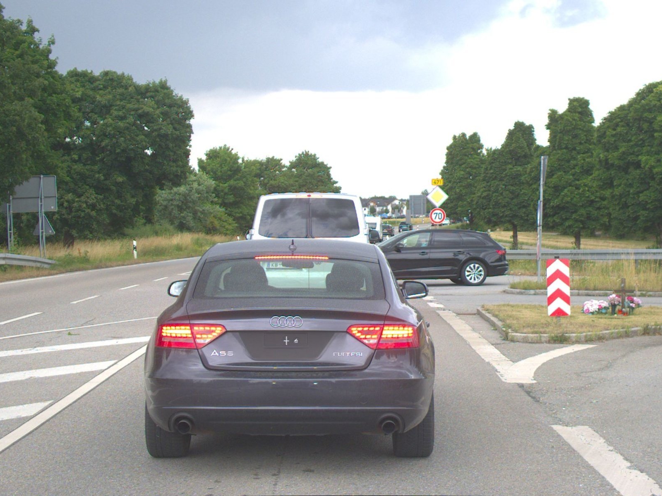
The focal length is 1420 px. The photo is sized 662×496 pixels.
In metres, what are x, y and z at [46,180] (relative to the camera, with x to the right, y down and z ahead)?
(-10.46, -2.46, 52.40)

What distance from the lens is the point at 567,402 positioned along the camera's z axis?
39.4 feet

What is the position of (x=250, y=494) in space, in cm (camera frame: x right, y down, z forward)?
(-45, 137, 791)

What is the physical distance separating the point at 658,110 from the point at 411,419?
214 ft

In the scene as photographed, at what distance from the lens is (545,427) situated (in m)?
10.5

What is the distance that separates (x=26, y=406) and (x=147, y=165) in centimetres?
6618

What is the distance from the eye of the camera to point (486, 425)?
10.7 meters

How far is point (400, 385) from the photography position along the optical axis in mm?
8111

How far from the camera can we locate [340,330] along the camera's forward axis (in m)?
8.09

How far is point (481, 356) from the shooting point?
16187mm

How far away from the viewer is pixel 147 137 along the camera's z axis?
7625 centimetres

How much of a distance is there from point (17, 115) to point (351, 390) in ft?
125

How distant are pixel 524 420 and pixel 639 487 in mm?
2699

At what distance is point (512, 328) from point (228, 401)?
11.5 meters

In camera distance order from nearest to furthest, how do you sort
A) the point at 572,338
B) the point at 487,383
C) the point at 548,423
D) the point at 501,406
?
the point at 548,423
the point at 501,406
the point at 487,383
the point at 572,338

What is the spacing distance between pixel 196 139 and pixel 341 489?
71998mm

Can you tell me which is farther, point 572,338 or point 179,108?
point 179,108

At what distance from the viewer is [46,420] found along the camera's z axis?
1085cm

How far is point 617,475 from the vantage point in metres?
8.62

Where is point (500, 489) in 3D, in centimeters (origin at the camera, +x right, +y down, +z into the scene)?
(97, 139, 817)

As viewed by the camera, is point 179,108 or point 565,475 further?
point 179,108

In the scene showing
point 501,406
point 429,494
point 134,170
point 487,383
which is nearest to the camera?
point 429,494

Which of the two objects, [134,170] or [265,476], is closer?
[265,476]
